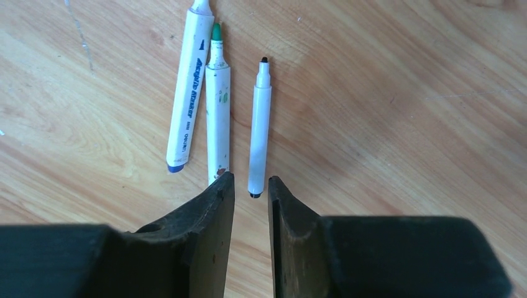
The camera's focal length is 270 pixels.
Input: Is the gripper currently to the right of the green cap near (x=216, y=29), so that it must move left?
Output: Yes.
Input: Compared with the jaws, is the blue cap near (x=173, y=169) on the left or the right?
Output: left
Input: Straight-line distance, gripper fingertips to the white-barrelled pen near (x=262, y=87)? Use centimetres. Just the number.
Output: 5
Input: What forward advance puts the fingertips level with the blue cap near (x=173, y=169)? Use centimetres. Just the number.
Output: 1
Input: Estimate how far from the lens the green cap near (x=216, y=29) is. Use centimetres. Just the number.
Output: 12
